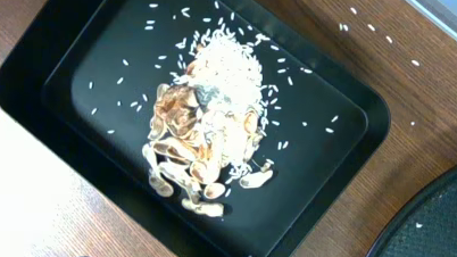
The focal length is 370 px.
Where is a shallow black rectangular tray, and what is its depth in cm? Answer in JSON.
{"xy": [88, 36], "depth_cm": 32.5}
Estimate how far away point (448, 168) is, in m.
0.299
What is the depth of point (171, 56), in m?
0.318
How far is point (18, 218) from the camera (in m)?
0.335
